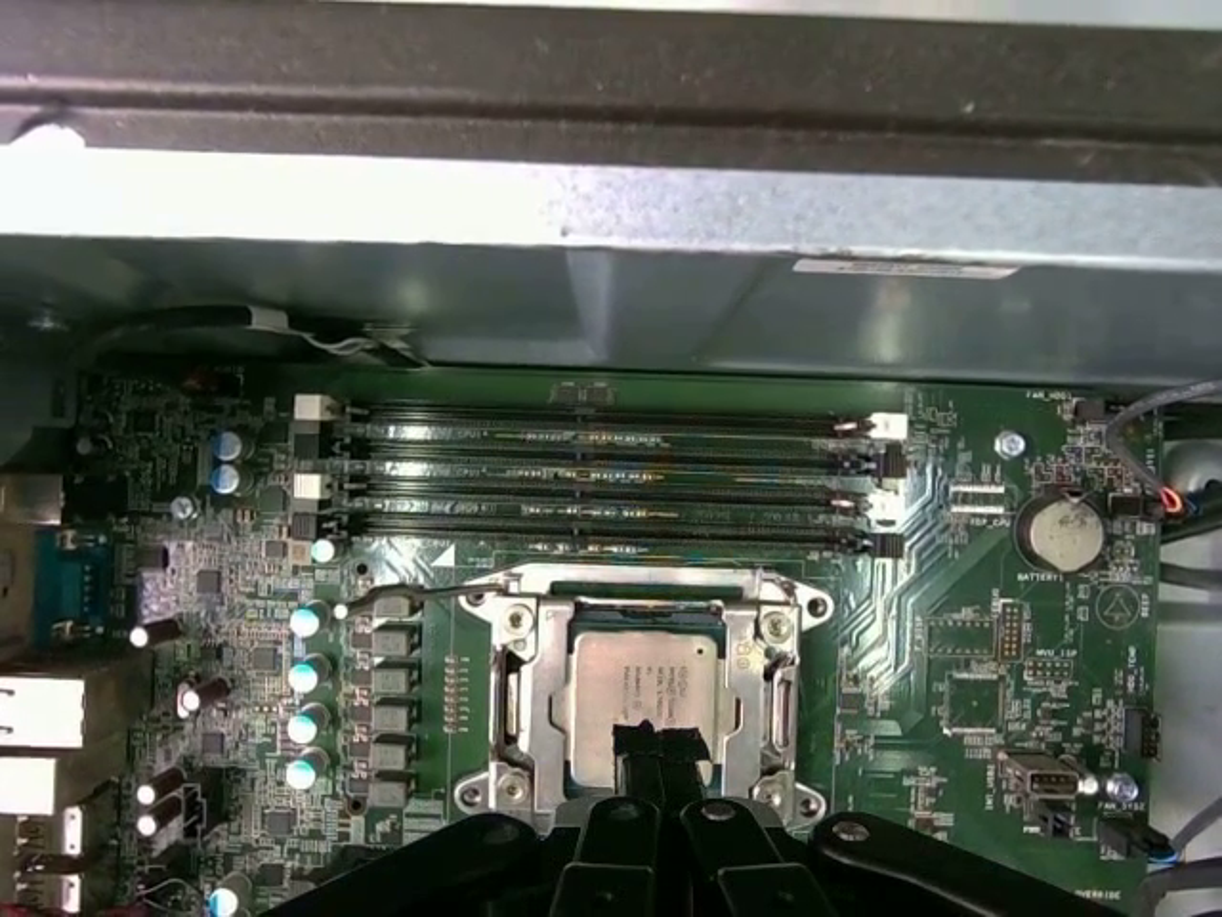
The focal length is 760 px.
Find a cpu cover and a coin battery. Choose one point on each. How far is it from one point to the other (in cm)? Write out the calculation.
Cpu cover: pixel (512, 700), depth ≈ 20.5 cm
Coin battery: pixel (1054, 530), depth ≈ 20.3 cm
Offset across the image ≈ 15.4 cm
Depth offset = 20.5 - 20.3 = 0.2 cm
Distance = √(offset across the image² + depth offset²) = √(15.4² + 0.2²) = 15.4 cm
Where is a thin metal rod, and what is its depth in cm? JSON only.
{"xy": [413, 595], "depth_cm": 20.4}
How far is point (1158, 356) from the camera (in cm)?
16.4
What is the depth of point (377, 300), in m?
0.153
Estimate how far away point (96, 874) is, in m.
0.200
